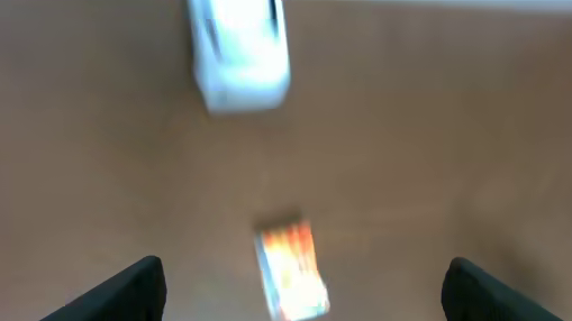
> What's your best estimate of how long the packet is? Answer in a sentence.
My estimate is 10.2 centimeters.
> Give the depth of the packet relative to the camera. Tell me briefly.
32.1 centimeters or so.
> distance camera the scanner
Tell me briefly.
Looks like 32.8 centimeters.
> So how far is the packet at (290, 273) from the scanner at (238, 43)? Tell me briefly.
Straight line: 21.0 centimeters.
